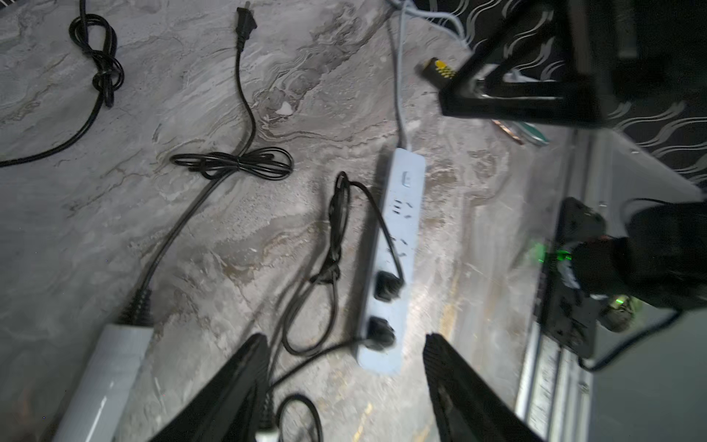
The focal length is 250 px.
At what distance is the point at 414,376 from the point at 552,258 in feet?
0.80

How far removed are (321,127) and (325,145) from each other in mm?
24

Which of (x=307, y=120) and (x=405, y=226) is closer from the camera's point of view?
(x=405, y=226)

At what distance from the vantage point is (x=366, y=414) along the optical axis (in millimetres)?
244

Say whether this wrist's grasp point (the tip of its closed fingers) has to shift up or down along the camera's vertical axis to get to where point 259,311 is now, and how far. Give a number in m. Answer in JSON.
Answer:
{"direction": "down", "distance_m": 0.046}

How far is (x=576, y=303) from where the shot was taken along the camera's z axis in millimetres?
314

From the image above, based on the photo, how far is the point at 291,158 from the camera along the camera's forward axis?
0.961 feet

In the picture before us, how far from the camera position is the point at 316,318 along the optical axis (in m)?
0.26

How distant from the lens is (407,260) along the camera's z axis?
0.27 m

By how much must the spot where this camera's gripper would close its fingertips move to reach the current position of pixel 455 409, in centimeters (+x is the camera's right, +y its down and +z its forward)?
(3.2, 0.5, -2.2)

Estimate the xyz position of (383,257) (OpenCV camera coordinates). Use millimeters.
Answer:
(37, 49, 263)

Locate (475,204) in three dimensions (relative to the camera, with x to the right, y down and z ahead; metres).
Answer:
(0.175, -0.005, 0.340)

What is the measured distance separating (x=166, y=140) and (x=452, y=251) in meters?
0.36

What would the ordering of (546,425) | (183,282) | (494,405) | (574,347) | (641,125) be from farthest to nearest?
1. (641,125)
2. (574,347)
3. (546,425)
4. (183,282)
5. (494,405)

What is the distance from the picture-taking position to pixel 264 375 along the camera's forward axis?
0.312 feet

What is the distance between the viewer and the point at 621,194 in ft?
1.34

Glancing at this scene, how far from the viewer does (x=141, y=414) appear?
0.21 m

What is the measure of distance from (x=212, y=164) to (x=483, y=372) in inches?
14.61

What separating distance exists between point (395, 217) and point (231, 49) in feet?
0.97

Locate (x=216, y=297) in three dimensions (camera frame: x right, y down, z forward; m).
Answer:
(-0.130, 0.082, 0.244)

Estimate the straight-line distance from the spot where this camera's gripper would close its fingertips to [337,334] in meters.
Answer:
0.18

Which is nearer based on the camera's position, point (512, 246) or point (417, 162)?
point (417, 162)

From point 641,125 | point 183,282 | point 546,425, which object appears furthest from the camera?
point 641,125

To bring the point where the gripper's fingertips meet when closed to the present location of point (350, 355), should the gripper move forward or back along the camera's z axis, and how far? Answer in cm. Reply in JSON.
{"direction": "forward", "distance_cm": 16.0}

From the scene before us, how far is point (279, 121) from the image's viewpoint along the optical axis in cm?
31.3

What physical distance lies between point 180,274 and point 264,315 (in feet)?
0.30

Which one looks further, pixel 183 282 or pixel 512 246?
pixel 512 246
